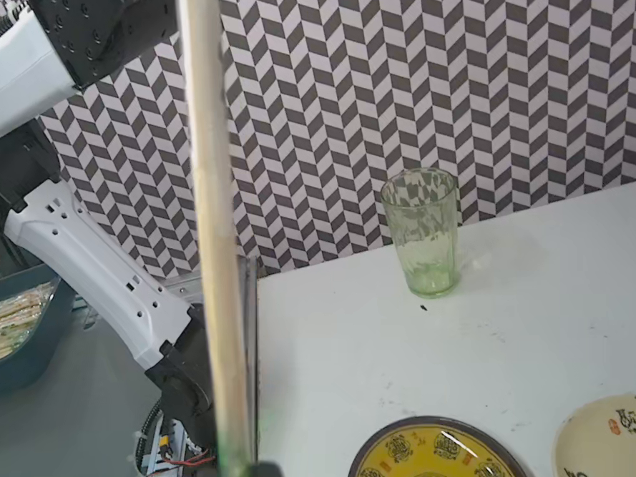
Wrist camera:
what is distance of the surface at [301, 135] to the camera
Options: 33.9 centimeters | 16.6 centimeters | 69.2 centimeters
69.2 centimeters
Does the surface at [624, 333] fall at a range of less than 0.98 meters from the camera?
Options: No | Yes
Yes
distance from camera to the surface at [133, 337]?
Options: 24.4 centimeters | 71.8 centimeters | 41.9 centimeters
41.9 centimeters
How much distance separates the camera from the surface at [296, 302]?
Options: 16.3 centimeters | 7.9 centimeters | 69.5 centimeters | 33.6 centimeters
69.5 centimeters
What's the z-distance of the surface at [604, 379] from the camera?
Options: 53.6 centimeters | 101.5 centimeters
53.6 centimeters
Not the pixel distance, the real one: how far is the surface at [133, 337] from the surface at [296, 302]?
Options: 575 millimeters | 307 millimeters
307 millimeters
